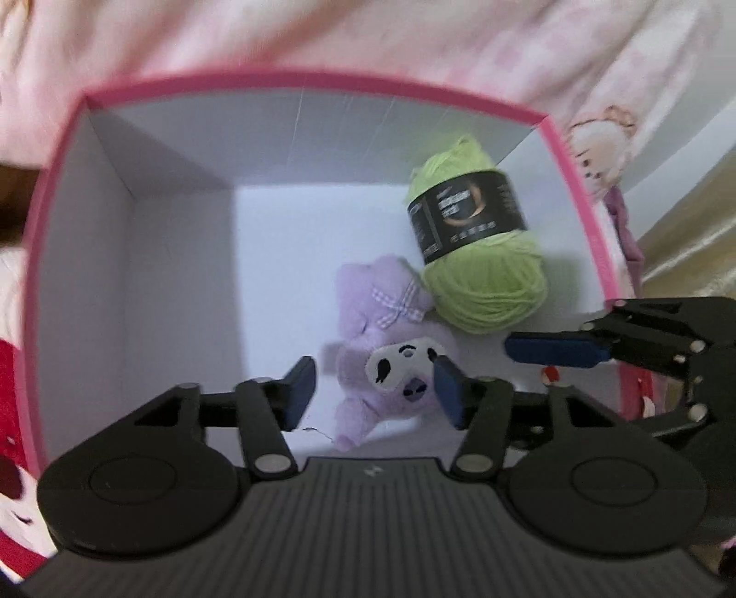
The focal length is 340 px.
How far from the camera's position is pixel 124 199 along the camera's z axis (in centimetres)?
18.6

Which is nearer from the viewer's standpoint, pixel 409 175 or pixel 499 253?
pixel 499 253

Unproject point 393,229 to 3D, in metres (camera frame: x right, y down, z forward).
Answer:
(0.016, -0.041, 0.246)

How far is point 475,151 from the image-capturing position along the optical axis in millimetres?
199

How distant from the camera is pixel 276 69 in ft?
0.452

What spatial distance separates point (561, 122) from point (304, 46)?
201 mm

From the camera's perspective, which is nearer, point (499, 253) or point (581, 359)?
point (581, 359)

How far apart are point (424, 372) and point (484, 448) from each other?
4.19 inches

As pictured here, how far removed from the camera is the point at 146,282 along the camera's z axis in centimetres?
18.6

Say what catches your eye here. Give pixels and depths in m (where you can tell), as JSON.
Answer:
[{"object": "curtain", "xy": [690, 239]}, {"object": "pink box", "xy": [55, 193]}, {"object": "green yarn ball", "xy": [483, 258], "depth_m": 0.187}, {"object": "purple plush toy", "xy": [382, 350]}]

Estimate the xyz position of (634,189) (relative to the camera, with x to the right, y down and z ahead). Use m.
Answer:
(0.677, -0.249, 0.665)

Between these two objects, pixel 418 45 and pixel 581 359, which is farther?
pixel 418 45

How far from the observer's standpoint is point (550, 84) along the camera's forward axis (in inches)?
7.57

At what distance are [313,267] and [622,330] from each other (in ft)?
0.601

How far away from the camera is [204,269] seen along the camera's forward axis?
0.201 m

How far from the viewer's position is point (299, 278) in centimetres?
21.7

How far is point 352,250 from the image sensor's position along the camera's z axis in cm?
23.4

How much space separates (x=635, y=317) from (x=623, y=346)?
0.019 metres
